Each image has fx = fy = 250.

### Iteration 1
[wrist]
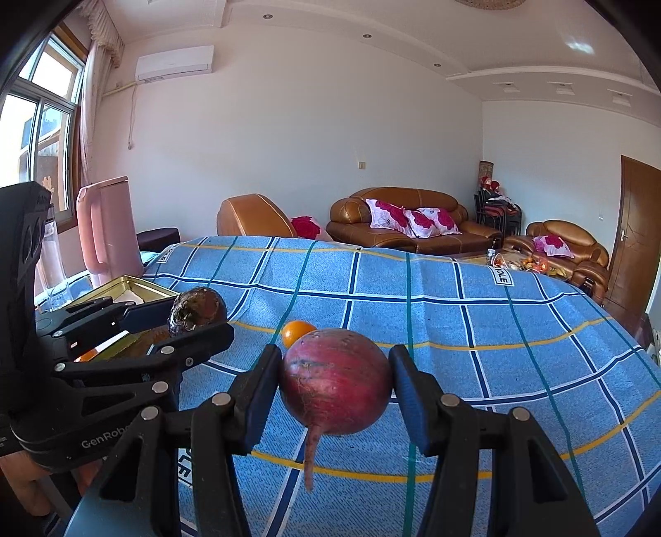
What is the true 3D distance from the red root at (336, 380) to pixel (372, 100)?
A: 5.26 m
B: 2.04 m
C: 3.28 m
C
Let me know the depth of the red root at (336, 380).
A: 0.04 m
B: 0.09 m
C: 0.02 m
B
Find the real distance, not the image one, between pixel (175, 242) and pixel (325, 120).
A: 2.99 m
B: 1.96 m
B
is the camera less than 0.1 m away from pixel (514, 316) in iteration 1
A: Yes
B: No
B

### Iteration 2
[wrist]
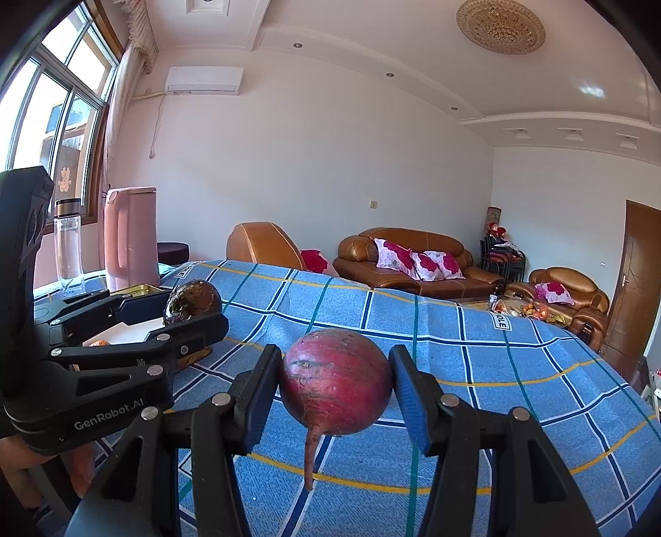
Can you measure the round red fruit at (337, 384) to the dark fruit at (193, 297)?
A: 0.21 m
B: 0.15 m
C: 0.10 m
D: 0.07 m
C
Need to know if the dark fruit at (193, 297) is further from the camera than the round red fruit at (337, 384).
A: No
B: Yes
B
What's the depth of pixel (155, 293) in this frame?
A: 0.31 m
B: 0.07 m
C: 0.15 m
C
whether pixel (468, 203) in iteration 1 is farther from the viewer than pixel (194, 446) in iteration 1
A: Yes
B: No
A
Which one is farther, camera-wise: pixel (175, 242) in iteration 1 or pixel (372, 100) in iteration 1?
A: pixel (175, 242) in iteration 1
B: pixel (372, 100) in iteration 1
B
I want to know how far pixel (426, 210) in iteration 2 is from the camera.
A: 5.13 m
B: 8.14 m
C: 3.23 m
C
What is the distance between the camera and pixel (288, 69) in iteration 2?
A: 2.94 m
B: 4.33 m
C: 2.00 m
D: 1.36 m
C
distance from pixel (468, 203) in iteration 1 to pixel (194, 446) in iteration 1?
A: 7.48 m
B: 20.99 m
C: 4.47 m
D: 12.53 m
C
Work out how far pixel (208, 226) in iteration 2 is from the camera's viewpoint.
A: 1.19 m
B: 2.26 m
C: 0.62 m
B
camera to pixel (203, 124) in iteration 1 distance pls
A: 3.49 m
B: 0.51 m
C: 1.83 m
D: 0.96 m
C
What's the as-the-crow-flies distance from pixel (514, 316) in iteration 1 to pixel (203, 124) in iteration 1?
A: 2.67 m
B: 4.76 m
A
